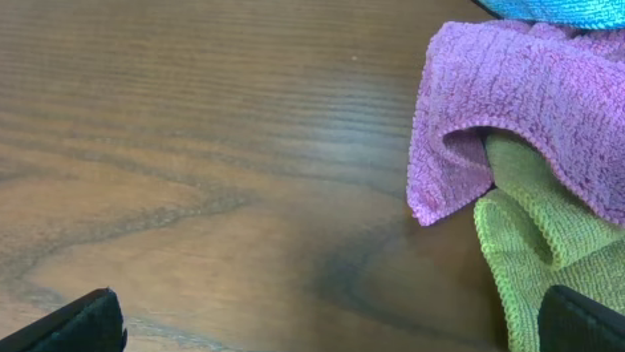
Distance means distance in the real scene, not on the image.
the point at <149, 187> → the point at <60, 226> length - 4.2 centimeters.
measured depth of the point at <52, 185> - 20.8 centimeters.
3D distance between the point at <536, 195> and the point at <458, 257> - 4.5 centimeters.
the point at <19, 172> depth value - 21.1 centimeters.
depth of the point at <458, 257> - 18.6 centimeters.
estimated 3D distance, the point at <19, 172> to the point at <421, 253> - 19.4 centimeters.
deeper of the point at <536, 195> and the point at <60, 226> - The point at <60, 226>.
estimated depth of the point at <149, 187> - 20.5 centimeters.
